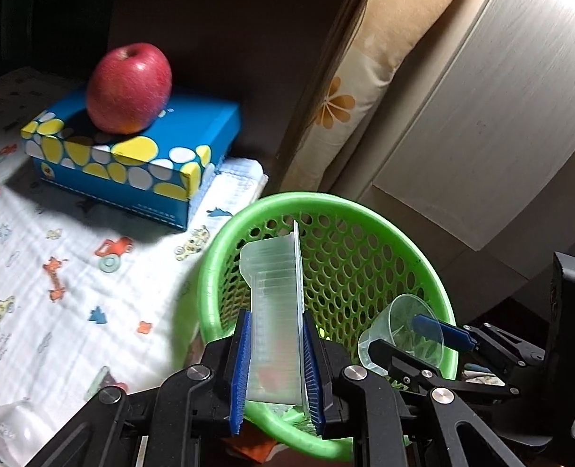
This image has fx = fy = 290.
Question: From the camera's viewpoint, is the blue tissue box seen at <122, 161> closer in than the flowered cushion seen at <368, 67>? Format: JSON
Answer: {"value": true}

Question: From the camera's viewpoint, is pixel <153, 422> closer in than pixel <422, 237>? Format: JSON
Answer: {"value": true}

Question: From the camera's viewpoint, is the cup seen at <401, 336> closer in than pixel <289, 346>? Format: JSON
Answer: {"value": false}

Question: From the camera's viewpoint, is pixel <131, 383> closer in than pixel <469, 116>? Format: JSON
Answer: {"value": true}

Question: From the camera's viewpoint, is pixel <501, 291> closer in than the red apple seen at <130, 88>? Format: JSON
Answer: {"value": false}

